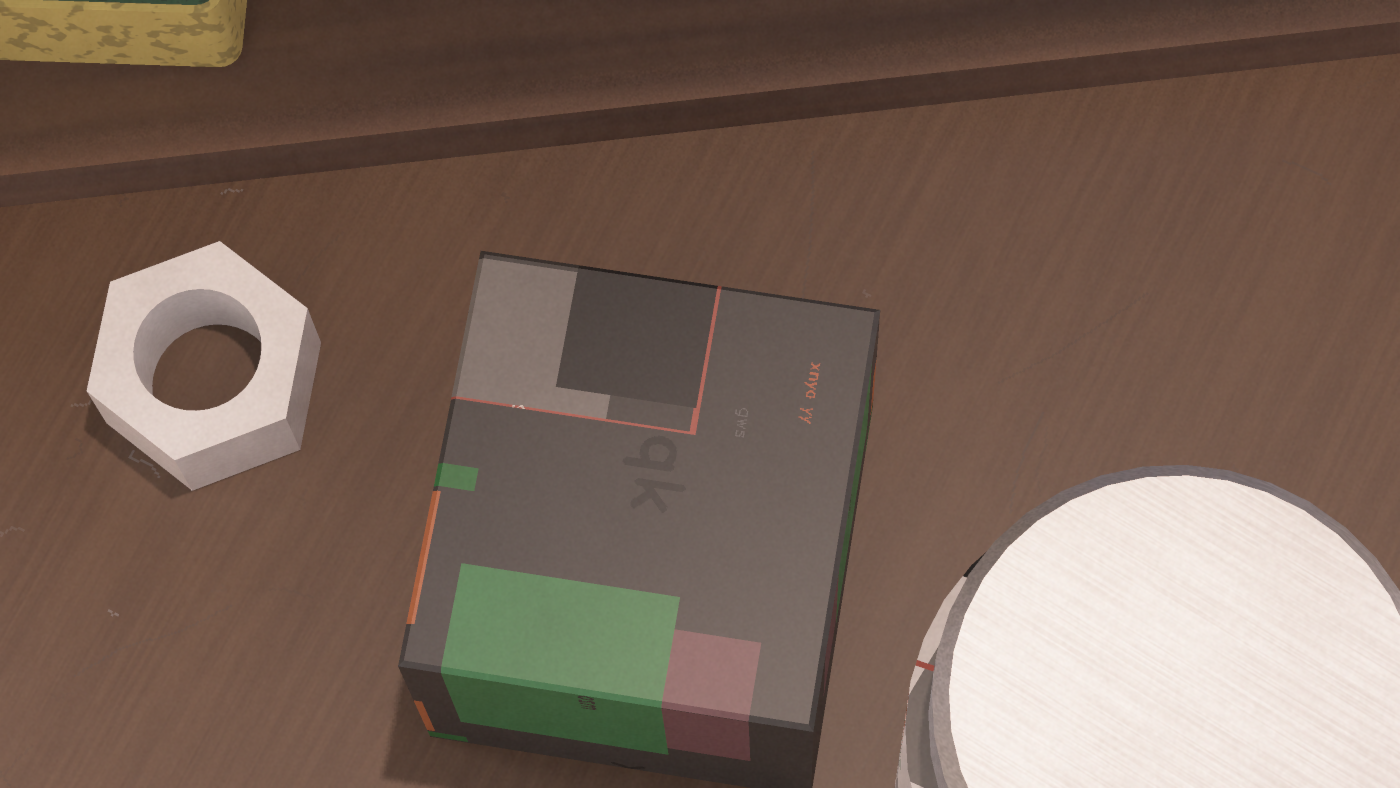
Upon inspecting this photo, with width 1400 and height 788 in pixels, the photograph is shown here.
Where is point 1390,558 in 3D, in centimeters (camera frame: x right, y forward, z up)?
(11.0, 54.0, -2.6)

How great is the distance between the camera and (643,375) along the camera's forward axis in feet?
1.644

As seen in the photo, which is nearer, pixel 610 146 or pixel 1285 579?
pixel 1285 579

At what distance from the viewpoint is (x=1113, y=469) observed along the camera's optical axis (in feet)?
1.790

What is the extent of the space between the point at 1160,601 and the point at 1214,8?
165mm

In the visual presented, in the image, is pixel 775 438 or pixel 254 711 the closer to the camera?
pixel 775 438

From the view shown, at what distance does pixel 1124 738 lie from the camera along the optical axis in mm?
413

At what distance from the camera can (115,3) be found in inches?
21.04

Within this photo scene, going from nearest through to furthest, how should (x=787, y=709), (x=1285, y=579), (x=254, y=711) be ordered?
(x=1285, y=579), (x=787, y=709), (x=254, y=711)

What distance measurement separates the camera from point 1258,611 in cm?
41.8

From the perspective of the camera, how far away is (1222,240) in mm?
557

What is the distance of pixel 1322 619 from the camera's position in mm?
418

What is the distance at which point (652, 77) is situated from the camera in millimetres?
554

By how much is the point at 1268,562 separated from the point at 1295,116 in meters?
0.161

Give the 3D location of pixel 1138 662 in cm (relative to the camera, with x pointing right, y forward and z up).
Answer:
(5.4, 41.6, -3.3)

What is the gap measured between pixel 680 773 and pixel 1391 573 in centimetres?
11.7

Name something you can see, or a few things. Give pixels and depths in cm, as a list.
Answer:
- box (642, 522): 49.4 cm

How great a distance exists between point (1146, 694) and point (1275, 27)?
0.571ft
